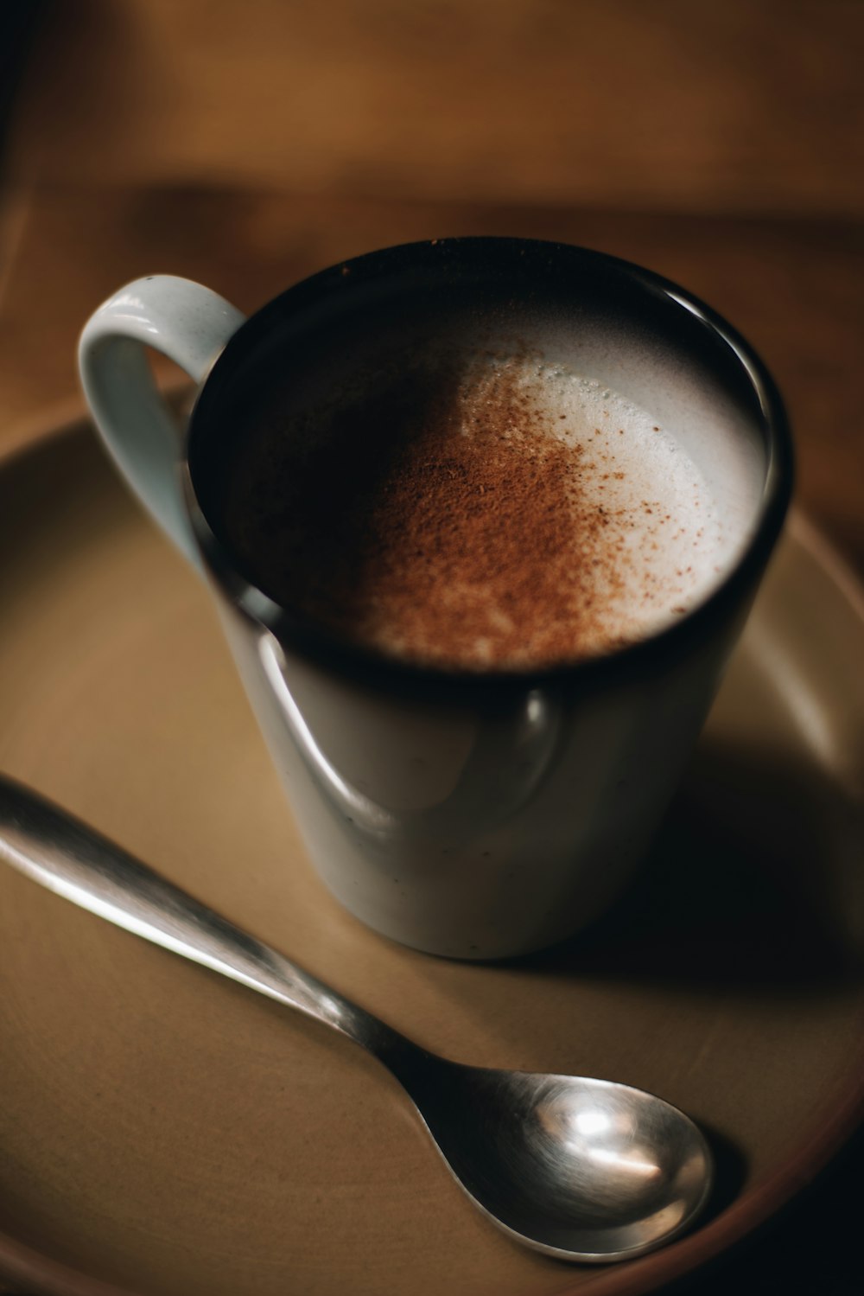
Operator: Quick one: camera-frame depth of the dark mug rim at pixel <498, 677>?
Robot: approx. 8.2 inches
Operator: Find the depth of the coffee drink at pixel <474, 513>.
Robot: approx. 9.8 inches
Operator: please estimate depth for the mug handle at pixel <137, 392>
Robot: approx. 10.6 inches
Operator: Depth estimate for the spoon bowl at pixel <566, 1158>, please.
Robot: approx. 9.6 inches
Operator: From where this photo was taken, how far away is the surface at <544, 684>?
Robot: approx. 8.2 inches
